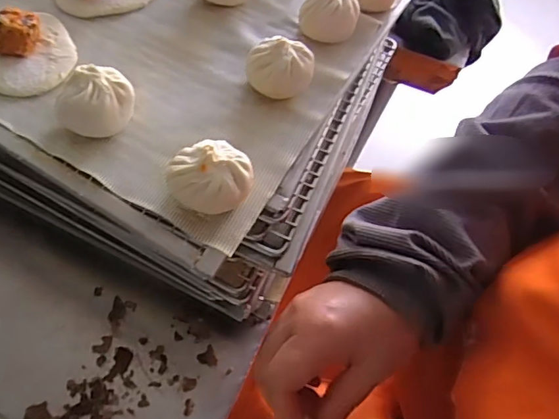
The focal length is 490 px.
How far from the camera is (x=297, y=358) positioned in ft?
1.00

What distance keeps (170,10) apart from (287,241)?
0.852ft

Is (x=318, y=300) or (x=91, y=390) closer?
(x=318, y=300)

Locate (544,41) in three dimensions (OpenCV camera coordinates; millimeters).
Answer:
(1091, -715, 2199)

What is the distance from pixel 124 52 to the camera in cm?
41.7

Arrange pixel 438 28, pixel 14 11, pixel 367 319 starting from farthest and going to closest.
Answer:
pixel 438 28, pixel 14 11, pixel 367 319

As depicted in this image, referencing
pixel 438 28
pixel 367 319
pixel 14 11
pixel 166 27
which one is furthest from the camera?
pixel 438 28

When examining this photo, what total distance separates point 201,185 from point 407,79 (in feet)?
1.72

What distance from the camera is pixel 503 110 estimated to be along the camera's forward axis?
38.2cm

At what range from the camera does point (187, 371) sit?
1.333 ft

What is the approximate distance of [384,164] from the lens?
89.10 inches

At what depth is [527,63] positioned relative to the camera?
2.19 m

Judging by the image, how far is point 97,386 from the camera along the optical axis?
38.1cm

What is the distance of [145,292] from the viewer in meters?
0.43

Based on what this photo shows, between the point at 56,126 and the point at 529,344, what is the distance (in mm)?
331

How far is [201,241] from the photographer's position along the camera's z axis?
32.4cm

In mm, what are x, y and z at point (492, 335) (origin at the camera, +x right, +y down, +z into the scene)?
(121, 73, 314)

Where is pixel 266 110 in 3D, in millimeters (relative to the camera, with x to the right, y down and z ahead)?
(-12, -83, 407)

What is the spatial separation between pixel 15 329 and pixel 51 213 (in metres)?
0.10

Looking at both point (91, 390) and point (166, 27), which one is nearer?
point (91, 390)

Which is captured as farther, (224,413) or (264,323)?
(264,323)

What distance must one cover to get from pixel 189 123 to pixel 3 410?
0.870 feet

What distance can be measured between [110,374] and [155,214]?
0.15 metres
